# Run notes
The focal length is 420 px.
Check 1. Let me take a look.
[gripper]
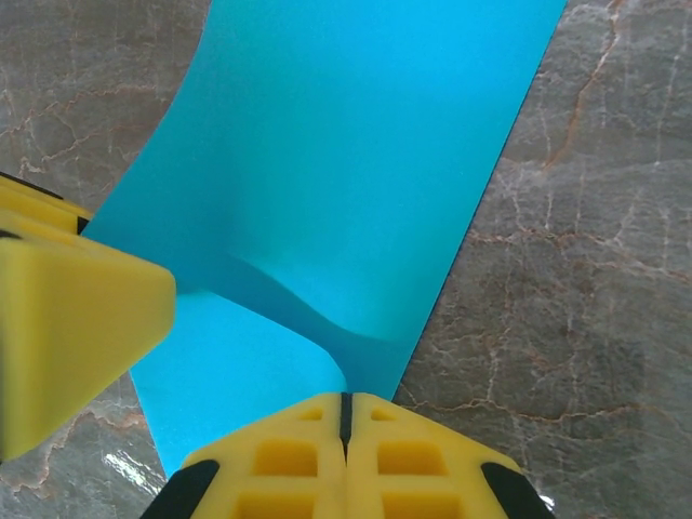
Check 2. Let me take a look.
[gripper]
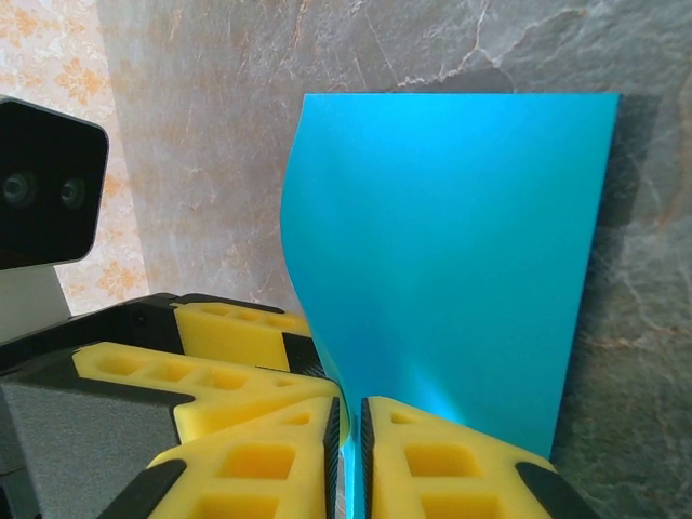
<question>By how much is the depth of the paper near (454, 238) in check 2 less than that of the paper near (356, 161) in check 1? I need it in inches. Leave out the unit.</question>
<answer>1.0</answer>
